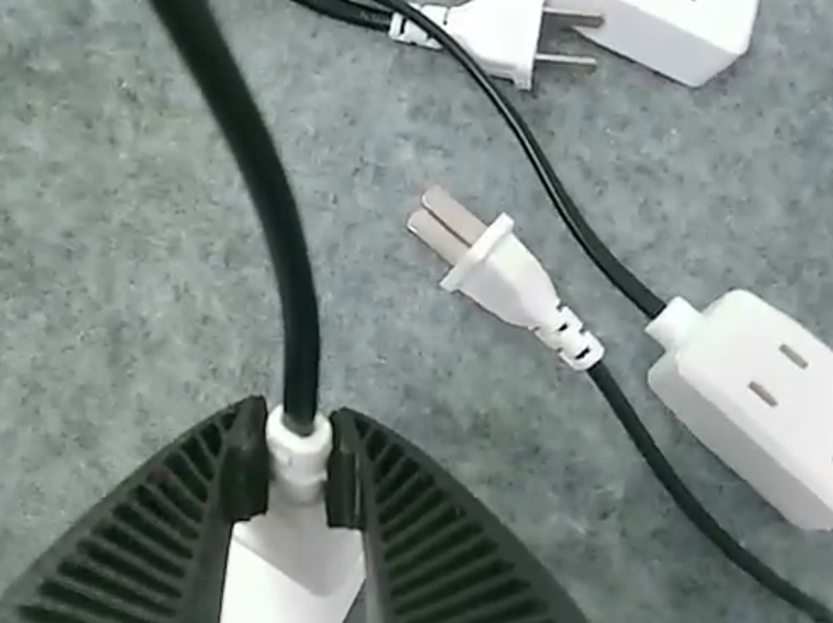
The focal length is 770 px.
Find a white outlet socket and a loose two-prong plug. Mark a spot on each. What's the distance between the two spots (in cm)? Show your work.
White outlet socket: at (772, 411), depth ≈ 15.9 cm
Loose two-prong plug: at (499, 274), depth ≈ 16.8 cm
Offset across the image ≈ 6.1 cm
Depth offset = 16.8 - 15.9 = 0.9 cm
Distance = √(offset across the image² + depth offset²) = √(6.1² + 0.9²) = 6.2 cm
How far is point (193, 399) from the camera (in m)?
0.172
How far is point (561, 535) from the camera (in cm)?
17.0
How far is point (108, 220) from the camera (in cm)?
18.0
